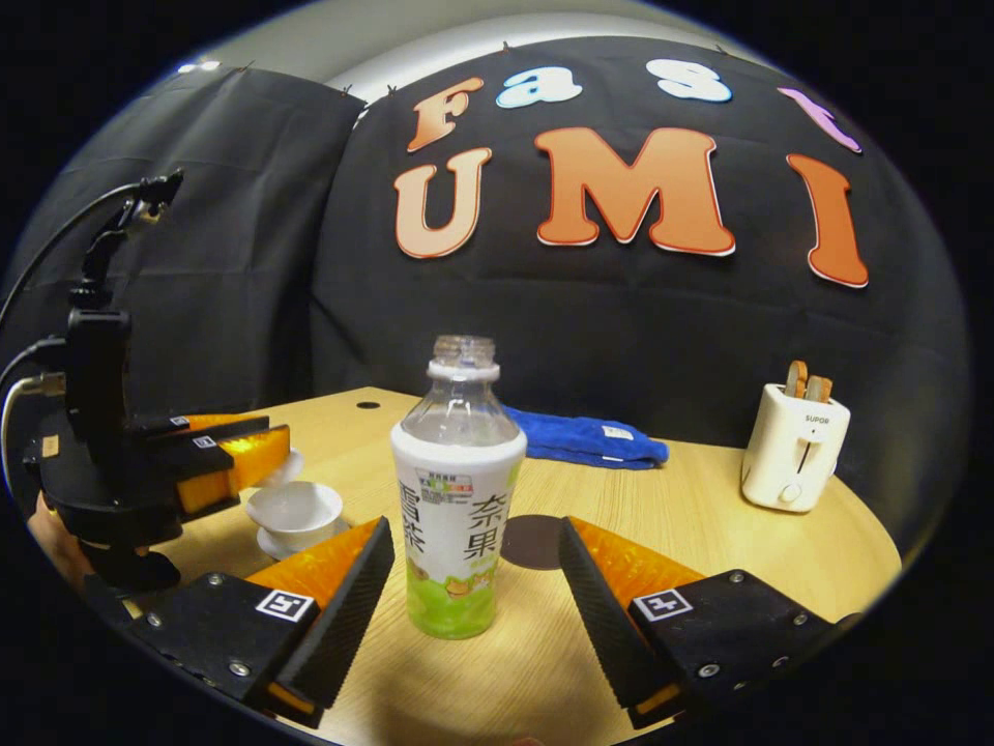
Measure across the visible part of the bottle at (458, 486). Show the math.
True span ≈ 5.1 cm
Endpoints: (399, 492), (516, 481)
Apparent span = √((516 - 399)² + (492 - 481)²) = 118 px
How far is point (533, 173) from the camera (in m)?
0.495
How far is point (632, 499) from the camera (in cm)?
34.0
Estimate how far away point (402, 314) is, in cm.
70.3
